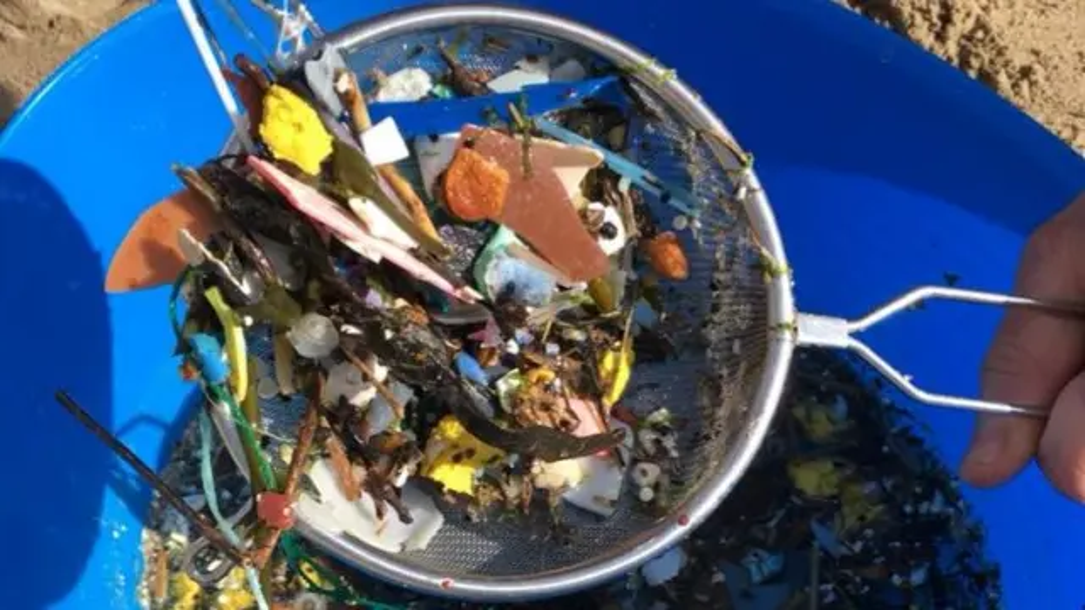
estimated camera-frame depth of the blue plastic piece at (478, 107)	0.719 metres
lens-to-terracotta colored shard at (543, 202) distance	0.687 metres
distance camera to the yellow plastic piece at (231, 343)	0.656 metres
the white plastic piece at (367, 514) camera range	0.733 metres
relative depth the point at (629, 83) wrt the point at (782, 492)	-0.109 metres
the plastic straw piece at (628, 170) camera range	0.727 metres
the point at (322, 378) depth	0.685 metres
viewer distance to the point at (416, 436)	0.713 metres
